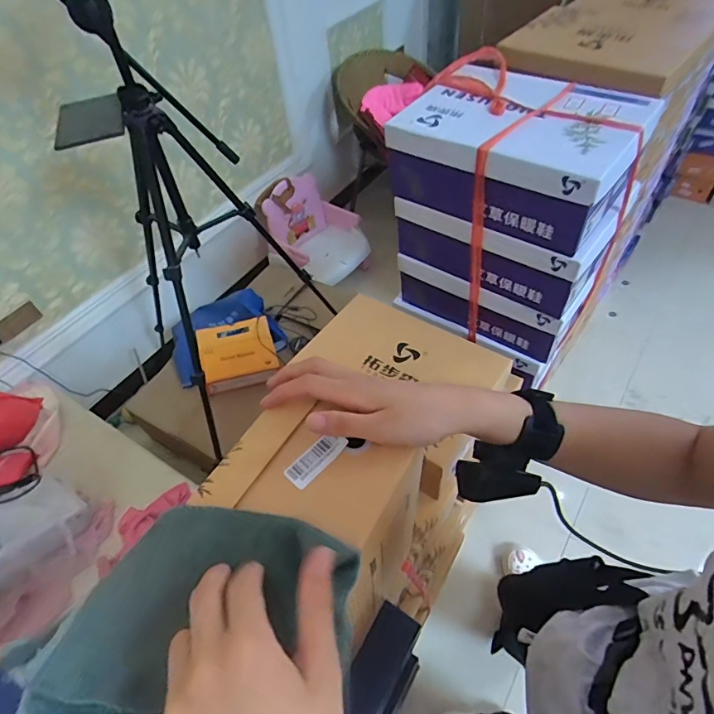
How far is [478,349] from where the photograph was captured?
763 millimetres

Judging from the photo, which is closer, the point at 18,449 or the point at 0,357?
the point at 18,449

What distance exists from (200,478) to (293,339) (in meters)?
0.569

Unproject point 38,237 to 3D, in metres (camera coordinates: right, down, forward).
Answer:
(-0.920, -0.346, 1.334)

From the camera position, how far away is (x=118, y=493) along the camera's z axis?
1.136m

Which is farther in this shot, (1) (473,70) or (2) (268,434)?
(1) (473,70)

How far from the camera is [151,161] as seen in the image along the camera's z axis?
93.0 cm

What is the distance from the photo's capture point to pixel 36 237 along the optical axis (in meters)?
1.326

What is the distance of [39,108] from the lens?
1209mm

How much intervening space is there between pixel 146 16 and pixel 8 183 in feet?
2.021

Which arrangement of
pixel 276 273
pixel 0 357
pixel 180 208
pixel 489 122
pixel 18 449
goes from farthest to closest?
1. pixel 276 273
2. pixel 0 357
3. pixel 18 449
4. pixel 180 208
5. pixel 489 122

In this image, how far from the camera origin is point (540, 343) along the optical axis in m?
0.823

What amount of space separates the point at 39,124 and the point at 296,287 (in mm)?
870

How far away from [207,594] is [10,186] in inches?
56.14

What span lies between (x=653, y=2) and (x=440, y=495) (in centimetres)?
123.1

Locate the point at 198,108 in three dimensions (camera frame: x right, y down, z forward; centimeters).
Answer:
(-54.9, -86.1, 159.8)

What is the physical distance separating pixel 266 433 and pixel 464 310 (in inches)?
24.44

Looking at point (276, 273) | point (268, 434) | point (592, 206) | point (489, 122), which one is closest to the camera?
point (268, 434)

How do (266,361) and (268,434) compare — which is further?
(266,361)

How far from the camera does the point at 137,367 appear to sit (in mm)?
1689

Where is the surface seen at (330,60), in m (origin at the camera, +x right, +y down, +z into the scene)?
(-0.114, -1.251, 1.953)

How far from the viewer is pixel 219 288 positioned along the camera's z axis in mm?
2056

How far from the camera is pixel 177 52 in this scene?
1527 mm
